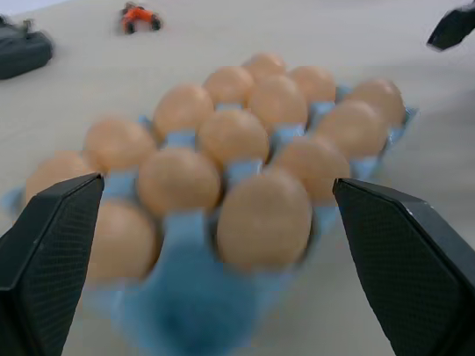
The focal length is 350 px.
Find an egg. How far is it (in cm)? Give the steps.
Position in the image: (263, 228)
Endpoints: (219, 221), (311, 221)
Size in pixels = 311 − 219 = 92 px
True size ≈ 3.8 cm
Distance from the camera = focal length × true size / size in pixels = 350 × 3.8 / 92 = 14.5 cm
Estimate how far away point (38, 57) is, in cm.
40.2
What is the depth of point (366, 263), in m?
0.08
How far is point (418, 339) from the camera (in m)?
0.07
